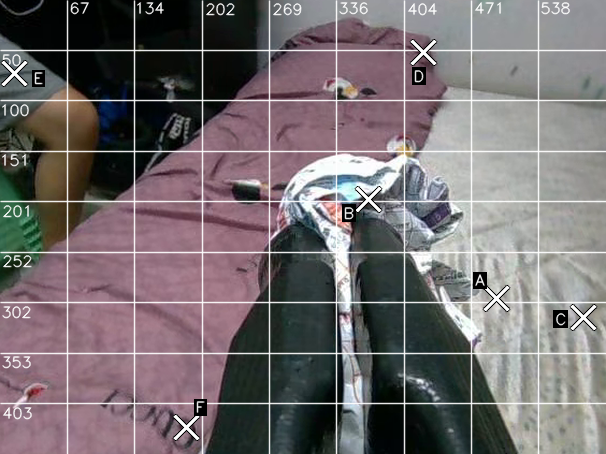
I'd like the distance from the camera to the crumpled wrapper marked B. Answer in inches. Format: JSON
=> {"value_in": 3.7}
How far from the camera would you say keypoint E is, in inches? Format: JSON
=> {"value_in": 34.7}
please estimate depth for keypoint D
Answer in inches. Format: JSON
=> {"value_in": 47.8}
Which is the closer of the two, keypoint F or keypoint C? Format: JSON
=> {"value": "keypoint F"}
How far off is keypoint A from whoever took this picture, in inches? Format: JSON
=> {"value_in": 24.2}
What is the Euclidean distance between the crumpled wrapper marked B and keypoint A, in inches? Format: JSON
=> {"value_in": 23.2}
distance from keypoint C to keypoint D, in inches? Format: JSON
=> {"value_in": 34.4}
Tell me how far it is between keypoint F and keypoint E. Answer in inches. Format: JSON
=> {"value_in": 33.3}
